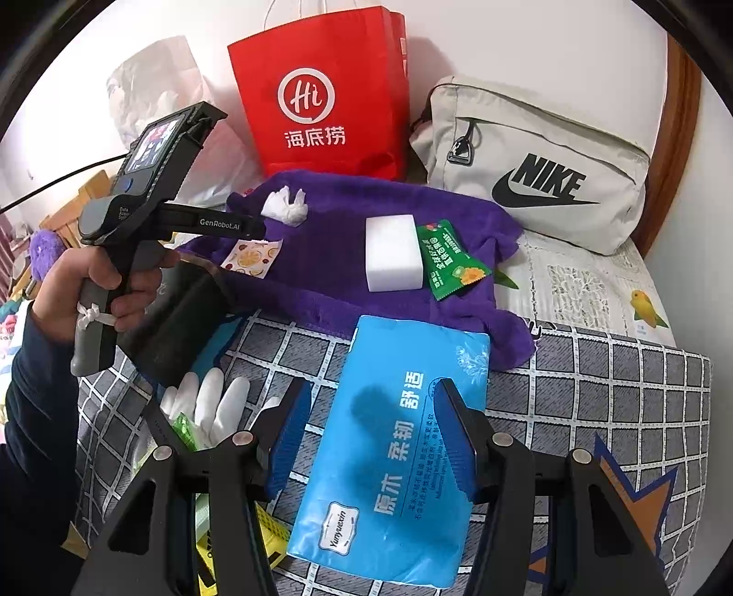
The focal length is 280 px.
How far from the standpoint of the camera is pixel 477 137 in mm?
275

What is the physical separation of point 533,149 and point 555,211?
80 millimetres

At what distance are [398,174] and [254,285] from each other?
0.257 metres

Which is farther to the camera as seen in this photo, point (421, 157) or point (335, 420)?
point (421, 157)

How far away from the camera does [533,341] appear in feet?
0.690

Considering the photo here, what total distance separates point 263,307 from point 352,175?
0.769ft

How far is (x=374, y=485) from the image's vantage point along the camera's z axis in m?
0.118

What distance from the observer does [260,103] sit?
300 mm

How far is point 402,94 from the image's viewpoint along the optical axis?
30.5 cm

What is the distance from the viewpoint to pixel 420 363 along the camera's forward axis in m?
0.156

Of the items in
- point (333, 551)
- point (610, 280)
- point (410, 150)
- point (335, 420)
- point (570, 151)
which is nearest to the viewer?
point (333, 551)

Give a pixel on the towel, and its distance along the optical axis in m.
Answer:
(330, 271), 0.285 m

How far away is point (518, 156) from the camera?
260 millimetres

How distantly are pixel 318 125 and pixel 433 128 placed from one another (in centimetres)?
15.4

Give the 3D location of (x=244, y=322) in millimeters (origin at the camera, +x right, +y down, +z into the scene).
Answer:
(-125, 10, 256)

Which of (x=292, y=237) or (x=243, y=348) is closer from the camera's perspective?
(x=243, y=348)

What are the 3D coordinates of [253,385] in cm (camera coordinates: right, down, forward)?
(-10.1, 6.2, 21.8)

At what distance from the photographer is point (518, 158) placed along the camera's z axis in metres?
0.261
